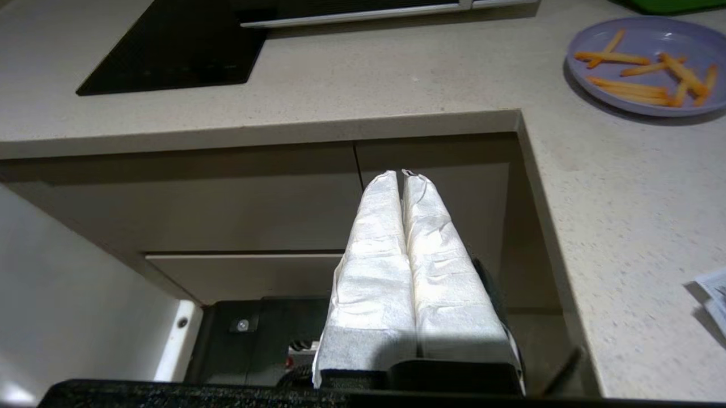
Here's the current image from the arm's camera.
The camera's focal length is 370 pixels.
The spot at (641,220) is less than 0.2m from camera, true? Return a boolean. false
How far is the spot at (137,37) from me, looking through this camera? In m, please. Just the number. 0.711
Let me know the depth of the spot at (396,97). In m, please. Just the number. 0.496
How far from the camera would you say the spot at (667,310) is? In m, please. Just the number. 0.294
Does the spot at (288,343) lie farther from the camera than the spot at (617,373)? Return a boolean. true
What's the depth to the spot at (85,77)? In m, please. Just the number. 0.652
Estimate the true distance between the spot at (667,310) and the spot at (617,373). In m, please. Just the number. 0.071
